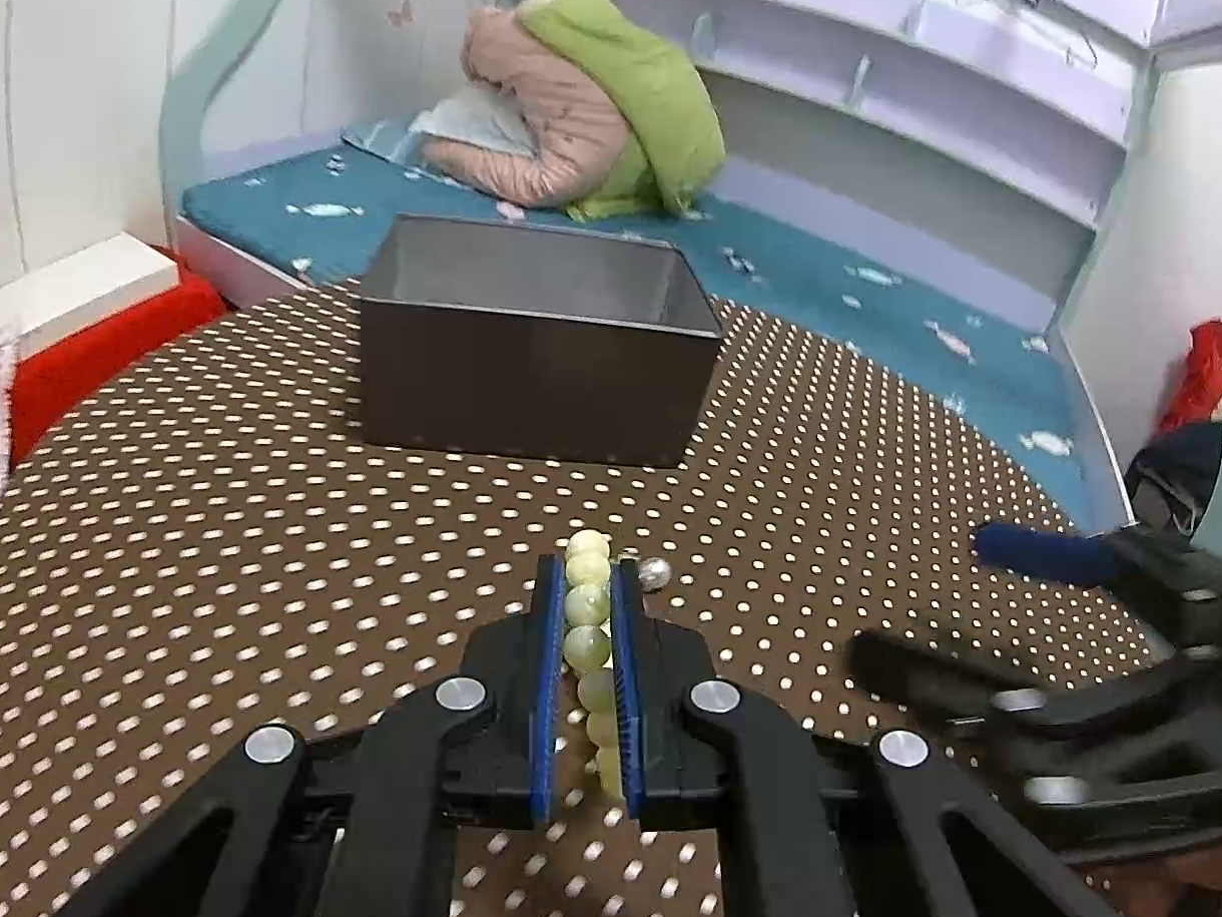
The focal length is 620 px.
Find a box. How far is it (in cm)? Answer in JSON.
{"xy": [536, 379], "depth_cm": 23.5}
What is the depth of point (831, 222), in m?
1.57
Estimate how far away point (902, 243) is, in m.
1.48
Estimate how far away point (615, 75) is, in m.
1.22
